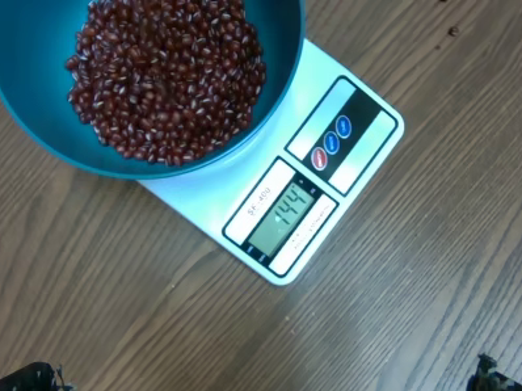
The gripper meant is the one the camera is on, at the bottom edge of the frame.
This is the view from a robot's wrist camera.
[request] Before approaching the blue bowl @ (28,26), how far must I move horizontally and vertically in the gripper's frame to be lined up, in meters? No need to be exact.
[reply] left 0.14; up 0.07
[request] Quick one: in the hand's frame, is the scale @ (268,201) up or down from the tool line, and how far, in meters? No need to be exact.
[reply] down 0.04
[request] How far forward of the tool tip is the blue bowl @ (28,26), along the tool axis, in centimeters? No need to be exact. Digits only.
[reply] 20
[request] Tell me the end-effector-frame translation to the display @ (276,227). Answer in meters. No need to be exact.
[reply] right 0.01; down 0.05; forward 0.20
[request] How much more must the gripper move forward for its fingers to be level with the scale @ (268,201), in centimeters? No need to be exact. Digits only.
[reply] 21
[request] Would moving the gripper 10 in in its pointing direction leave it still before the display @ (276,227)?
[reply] no
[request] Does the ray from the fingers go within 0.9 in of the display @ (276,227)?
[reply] no
